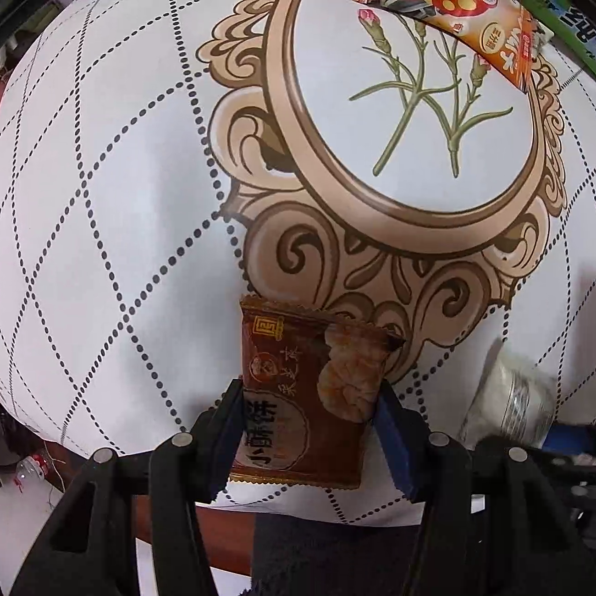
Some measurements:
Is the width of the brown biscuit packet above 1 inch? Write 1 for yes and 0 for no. 1
